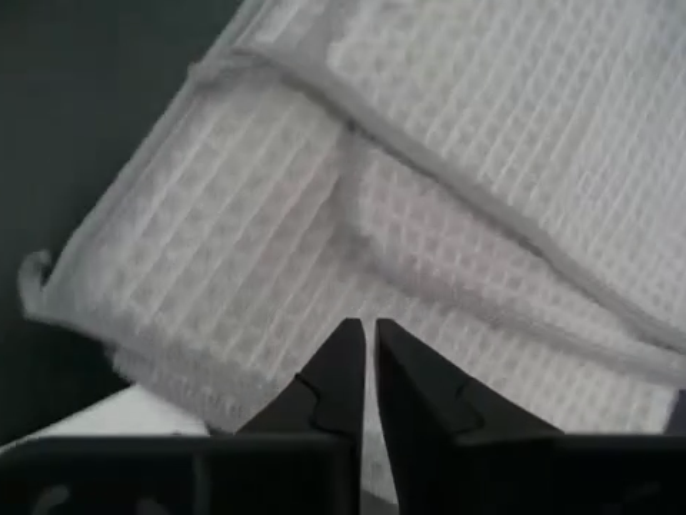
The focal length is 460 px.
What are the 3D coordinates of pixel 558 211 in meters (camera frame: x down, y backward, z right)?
(-0.015, -0.153, 0.070)

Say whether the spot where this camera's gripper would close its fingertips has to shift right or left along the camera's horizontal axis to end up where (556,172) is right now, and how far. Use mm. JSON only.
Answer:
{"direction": "right", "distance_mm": 62}

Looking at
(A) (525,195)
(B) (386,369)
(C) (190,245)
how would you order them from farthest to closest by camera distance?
1. (A) (525,195)
2. (C) (190,245)
3. (B) (386,369)

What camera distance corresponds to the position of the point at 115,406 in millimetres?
106

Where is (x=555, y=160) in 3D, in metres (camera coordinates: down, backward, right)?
(-0.031, -0.151, 0.068)

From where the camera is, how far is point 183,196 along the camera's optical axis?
0.11 metres

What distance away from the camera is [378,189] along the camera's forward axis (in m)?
0.13

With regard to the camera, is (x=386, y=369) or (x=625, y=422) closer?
(x=386, y=369)

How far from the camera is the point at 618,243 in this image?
165 millimetres

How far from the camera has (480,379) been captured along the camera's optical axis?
5.78 inches

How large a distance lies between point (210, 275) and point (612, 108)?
0.14m

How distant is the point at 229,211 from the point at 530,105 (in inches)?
3.92

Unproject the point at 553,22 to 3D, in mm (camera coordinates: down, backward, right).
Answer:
(-74, -148, 66)

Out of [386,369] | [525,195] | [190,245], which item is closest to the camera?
[386,369]

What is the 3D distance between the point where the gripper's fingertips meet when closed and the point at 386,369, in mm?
20

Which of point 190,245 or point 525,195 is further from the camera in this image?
point 525,195

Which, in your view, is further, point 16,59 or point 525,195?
point 525,195

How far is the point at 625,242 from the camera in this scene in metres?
0.17

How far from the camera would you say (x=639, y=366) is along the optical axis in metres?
0.17

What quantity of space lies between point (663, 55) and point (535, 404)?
0.13 m

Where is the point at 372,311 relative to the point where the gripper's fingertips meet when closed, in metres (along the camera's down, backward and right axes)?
(-0.005, -0.021, 0.002)

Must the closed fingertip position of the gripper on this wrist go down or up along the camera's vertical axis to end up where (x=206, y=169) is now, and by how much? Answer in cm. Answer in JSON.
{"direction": "up", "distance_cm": 4.1}

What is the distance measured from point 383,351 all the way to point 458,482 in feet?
0.12

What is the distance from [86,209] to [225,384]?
0.05 m

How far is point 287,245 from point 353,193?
0.076ft

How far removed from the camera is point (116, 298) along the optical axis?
0.346 ft

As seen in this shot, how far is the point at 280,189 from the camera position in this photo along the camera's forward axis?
119 mm
